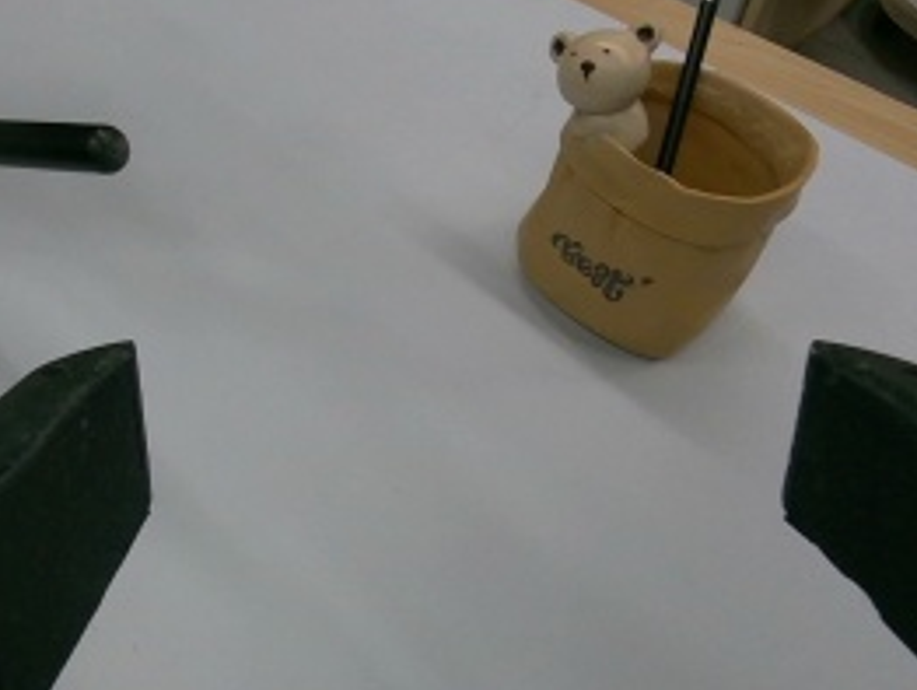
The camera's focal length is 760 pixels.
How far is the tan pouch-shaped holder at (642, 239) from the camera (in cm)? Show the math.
Real span ≈ 9.7 cm
Edges: (577, 320), (737, 86)
Apparent span = √((737 - 577)² + (320 - 86)²) = 283 px
Depth = focal length × real span / apparent span = 760 × 9.7 / 283 = 26.0 cm
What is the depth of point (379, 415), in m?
0.26
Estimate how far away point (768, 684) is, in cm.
20.7
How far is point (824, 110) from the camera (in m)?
0.43
